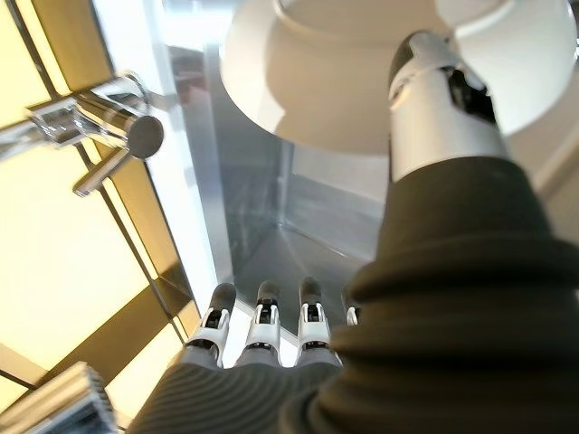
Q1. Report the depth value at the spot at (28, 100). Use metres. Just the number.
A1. 0.284

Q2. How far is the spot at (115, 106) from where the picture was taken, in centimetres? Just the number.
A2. 24.8

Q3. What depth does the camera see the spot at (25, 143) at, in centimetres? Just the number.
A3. 22.7

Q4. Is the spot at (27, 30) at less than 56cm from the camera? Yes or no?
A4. yes

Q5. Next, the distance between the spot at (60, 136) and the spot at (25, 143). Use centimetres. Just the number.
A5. 2.5

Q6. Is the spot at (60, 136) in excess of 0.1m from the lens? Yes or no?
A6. yes

